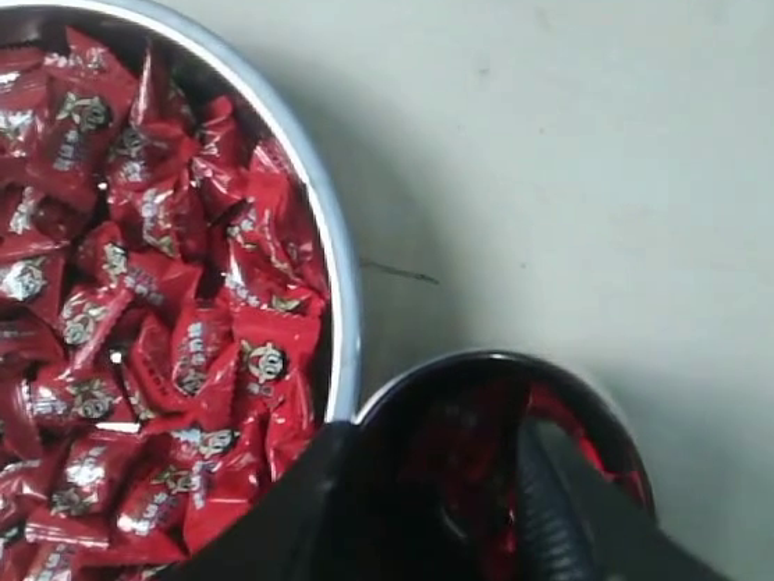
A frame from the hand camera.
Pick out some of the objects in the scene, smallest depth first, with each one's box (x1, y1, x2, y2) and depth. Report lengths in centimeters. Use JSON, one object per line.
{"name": "red candy packet", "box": [264, 372, 317, 482], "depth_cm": 19.9}
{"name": "red candy packet", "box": [184, 417, 264, 555], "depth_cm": 20.0}
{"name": "red candy packet", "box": [234, 308, 320, 407], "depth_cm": 21.0}
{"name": "red candy packet", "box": [171, 301, 232, 396], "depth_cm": 21.4}
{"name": "red candy packet", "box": [58, 286, 132, 371], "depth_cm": 21.8}
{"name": "red candy packet", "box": [31, 366, 134, 431], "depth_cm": 22.0}
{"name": "red candy packet", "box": [192, 96, 245, 220], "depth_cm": 22.1}
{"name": "red candy packet", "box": [0, 187, 88, 262], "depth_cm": 22.2}
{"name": "red candy packet", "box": [26, 28, 136, 212], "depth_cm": 22.2}
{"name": "red candy packet", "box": [0, 252, 64, 320], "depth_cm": 22.6}

